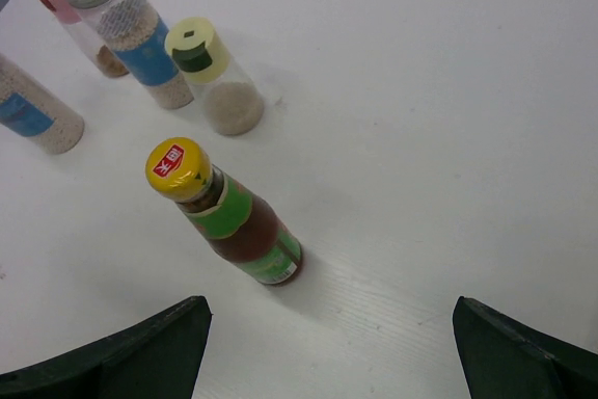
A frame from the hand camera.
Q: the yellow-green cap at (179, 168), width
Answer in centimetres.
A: Something like 3.2 cm.
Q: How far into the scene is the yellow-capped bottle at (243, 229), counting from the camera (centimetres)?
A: Its depth is about 26.6 cm.
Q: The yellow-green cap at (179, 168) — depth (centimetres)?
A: 20.8 cm or so.
